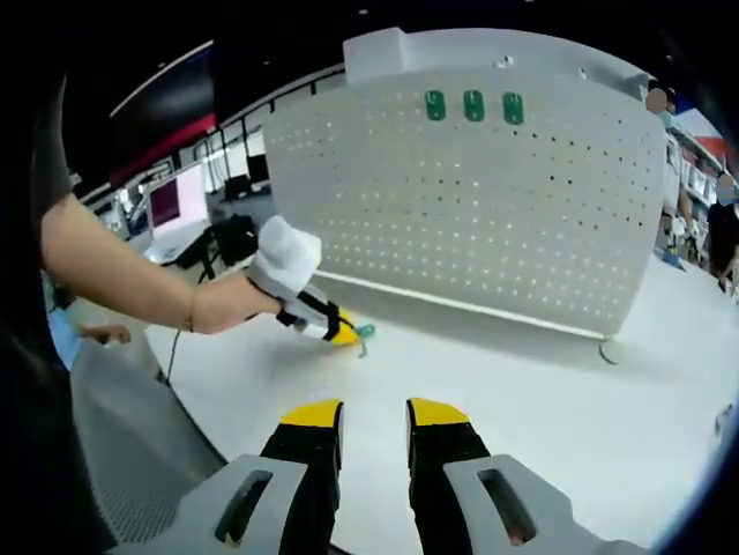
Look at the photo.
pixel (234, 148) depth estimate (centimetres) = 421.3
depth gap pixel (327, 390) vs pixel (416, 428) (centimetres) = 20.4
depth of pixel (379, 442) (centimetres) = 22.0
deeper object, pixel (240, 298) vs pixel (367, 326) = pixel (367, 326)
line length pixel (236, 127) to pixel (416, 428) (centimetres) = 607.1
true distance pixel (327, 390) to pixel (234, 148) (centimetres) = 593.1
